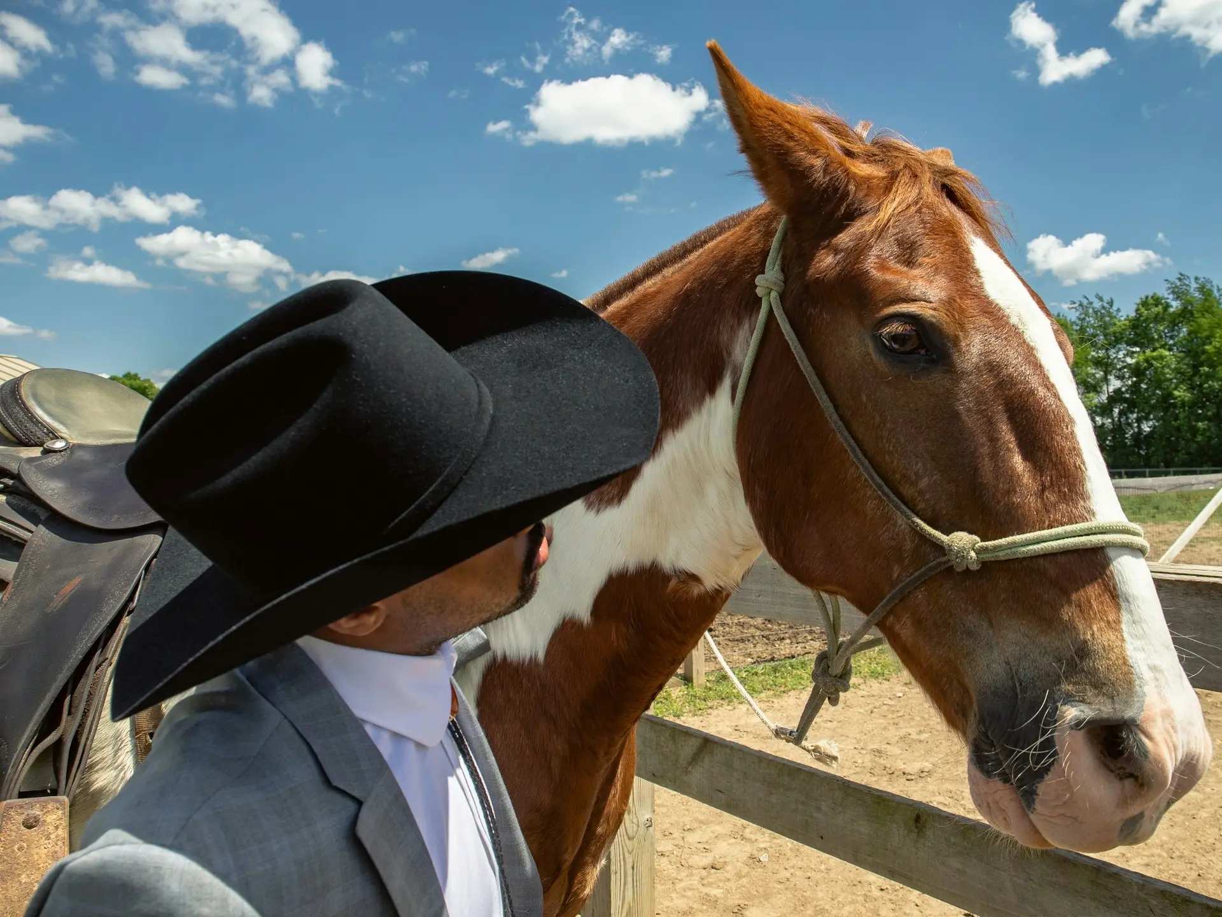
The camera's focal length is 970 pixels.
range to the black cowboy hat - 518 mm
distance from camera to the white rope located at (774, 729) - 1142 mm
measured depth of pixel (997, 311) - 804 mm
